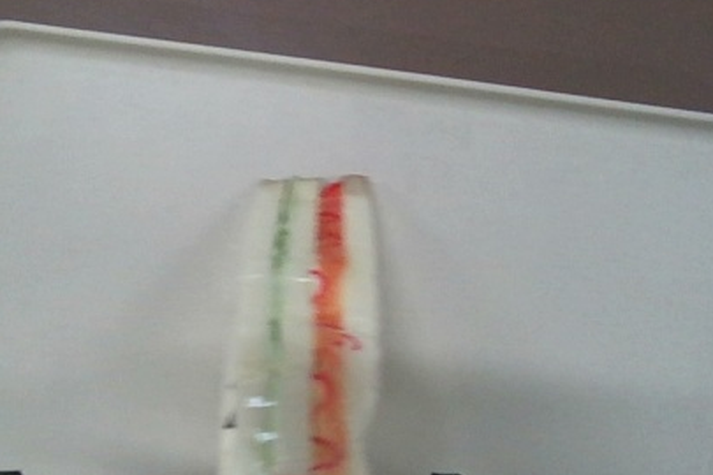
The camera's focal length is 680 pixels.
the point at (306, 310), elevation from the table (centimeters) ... 6
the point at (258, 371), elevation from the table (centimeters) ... 6
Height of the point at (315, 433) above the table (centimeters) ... 6
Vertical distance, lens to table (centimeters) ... 30
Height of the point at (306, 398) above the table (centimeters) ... 6
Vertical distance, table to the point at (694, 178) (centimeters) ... 0
